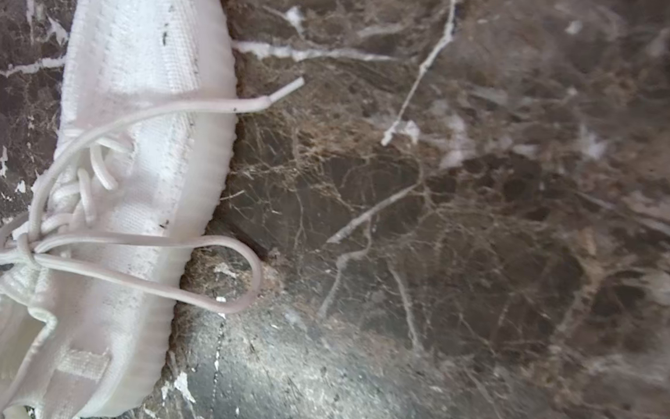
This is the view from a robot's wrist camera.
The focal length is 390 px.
**what is distance between the shoe at (142, 75) and the knot at (25, 251)
Report lengths in cm. Reply in plain English.**
The distance separating the shoe at (142, 75) and the knot at (25, 251) is roughly 9.1 centimetres.

**How far from the camera would you say the shoe at (142, 75) is? Report lengths in cm. Reply in plain English.**
The camera's distance to the shoe at (142, 75) comes out to 17.0 centimetres.

**Tell me how far it is between the spot at pixel (305, 41) and the spot at pixel (216, 159). Report lengths in cm. Reply in plain English.**
The spot at pixel (305, 41) and the spot at pixel (216, 159) are 6.4 centimetres apart.

**Estimate the distance from the camera to the spot at pixel (490, 41). Report lengths in cm. Reply in plain English.**
From the lens, the spot at pixel (490, 41) is about 16.6 centimetres away.

**What's the distance between the spot at pixel (544, 314) and the spot at pixel (490, 41)? Report lengths in cm. Reply in plain English.**
The segment joining the spot at pixel (544, 314) and the spot at pixel (490, 41) has a length of 9.9 centimetres.

**Give me the depth of the knot at (25, 251). Report lengths in cm. Reply in plain English.**
From where the picture was taken, the knot at (25, 251) is about 14.8 centimetres away.

**The spot at pixel (305, 41) is how far from the camera? Report lengths in cm. Reply in plain English.**
Relative to the camera, the spot at pixel (305, 41) sits at a depth of 18.2 centimetres.

**Work out how far the spot at pixel (115, 171) is from the camera's viewpoint. Report lengths in cm. Reply in plain English.**
In camera coordinates, the spot at pixel (115, 171) has a depth of 16.8 centimetres.

